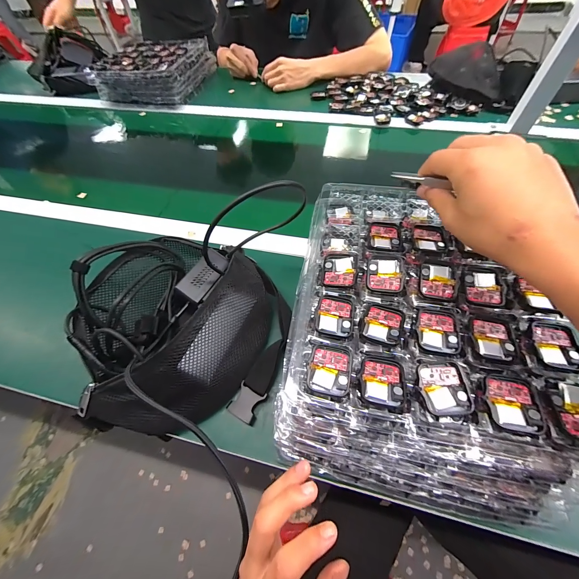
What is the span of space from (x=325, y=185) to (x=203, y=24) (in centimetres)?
163.3

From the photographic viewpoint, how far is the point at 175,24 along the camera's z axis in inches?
49.68

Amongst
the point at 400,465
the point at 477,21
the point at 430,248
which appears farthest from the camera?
the point at 477,21

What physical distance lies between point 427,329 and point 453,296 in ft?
0.164

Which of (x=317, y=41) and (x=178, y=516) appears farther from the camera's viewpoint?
(x=317, y=41)

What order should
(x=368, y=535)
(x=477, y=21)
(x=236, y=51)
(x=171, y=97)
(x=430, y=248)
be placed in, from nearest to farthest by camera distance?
1. (x=430, y=248)
2. (x=368, y=535)
3. (x=171, y=97)
4. (x=236, y=51)
5. (x=477, y=21)

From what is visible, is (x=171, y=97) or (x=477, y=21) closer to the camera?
(x=171, y=97)

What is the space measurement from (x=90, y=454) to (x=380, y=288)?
3.781 feet

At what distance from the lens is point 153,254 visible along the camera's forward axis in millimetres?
393

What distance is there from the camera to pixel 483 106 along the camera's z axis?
66.8 cm

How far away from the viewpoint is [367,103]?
706 mm

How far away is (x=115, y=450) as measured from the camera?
91.3 cm

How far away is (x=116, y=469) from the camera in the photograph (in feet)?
2.914

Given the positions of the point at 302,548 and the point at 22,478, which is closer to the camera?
the point at 302,548

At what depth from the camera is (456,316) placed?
0.256 metres

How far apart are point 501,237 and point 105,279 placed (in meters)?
0.436

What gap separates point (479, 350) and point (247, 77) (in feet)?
3.239

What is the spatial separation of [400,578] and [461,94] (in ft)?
4.327

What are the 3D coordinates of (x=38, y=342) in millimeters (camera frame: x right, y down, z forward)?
(-804, 170, 845)

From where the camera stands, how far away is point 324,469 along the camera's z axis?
27.8 centimetres

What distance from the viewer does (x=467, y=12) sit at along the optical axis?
1870 mm

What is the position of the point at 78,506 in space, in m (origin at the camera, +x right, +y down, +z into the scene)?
(-0.667, 0.686, 0.836)

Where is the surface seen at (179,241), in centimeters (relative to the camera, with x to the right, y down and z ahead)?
(-16.3, -7.2, 39.3)
